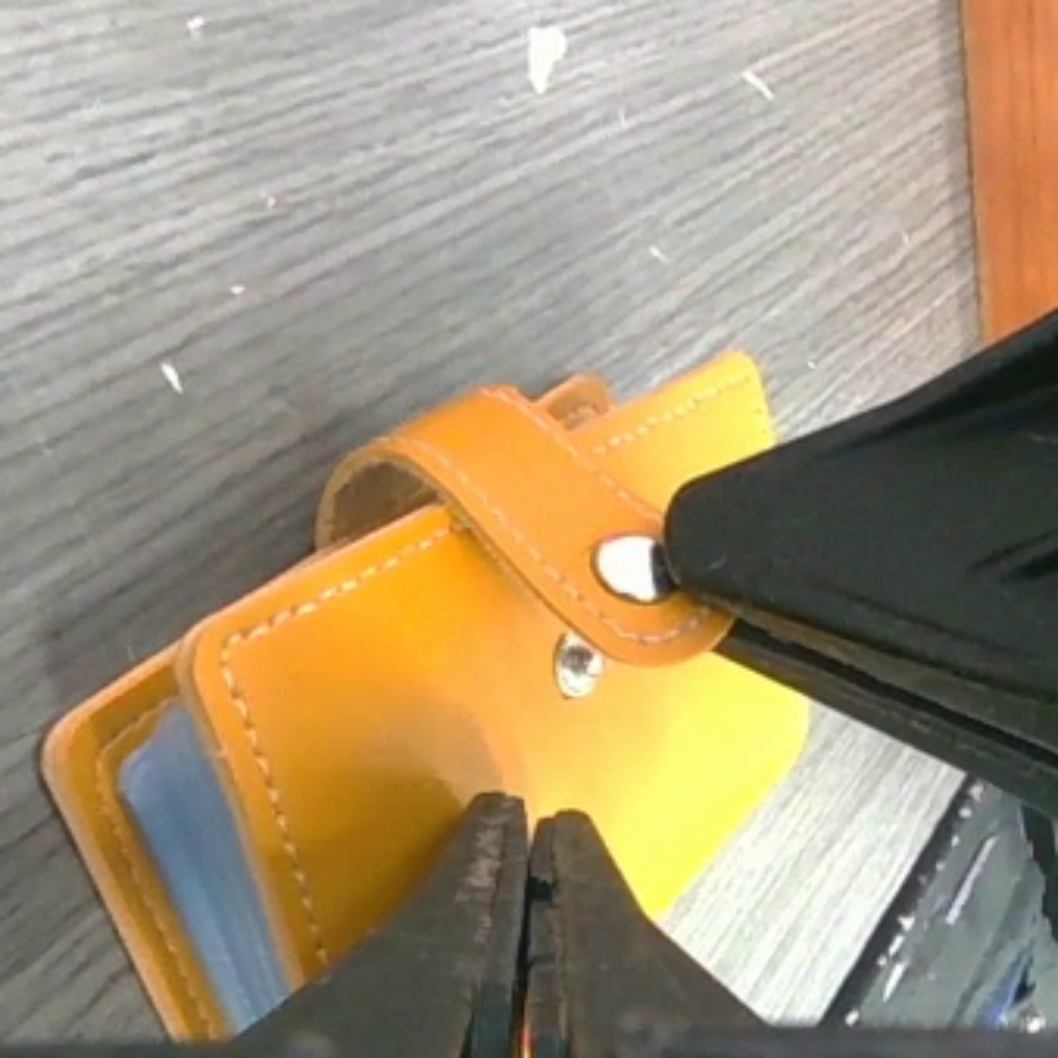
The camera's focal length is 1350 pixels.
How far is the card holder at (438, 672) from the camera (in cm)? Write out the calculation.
True size ≈ 6.8 cm
Opposite edges: (58, 795), (712, 609)
Size in pixels = √((712 − 58)² + (795 − 609)²) = 680 px
Depth = focal length × true size ÷ size in pixels = 1350 × 6.8 ÷ 680 = 13.5 cm
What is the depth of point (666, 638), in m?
0.14
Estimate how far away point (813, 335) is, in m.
0.26
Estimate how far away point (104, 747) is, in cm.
12.9
